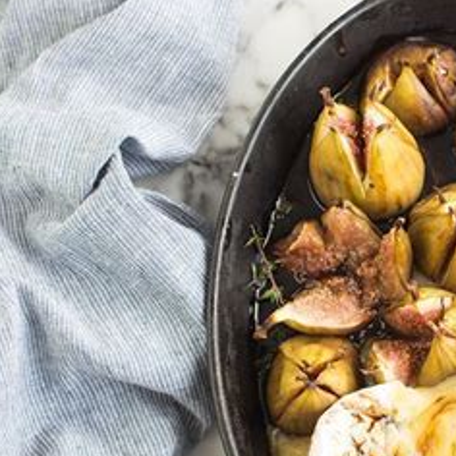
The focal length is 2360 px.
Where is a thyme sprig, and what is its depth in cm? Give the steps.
Position in the image: (265, 267)
Opposite edges: (256, 333), (281, 196)
Size in the image = √((281 − 256)² + (333 − 196)²) = 139 px
Real size ≈ 5.8 cm
Depth = focal length × real size ÷ size in the image = 2360 × 5.8 ÷ 139 = 98.5 cm
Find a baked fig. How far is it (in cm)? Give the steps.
Position in the image: (364, 159)
Opposite edges: (319, 114), (414, 201)
Size in the image = √((414 − 319)² + (201 − 114)²) = 129 px
Real size ≈ 5.3 cm
Depth = focal length × real size ÷ size in the image = 2360 × 5.3 ÷ 129 = 97.0 cm
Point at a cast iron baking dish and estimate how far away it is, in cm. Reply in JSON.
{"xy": [256, 180], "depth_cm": 97.7}
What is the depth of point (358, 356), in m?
0.96
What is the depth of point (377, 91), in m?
0.98
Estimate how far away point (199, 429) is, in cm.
100.0
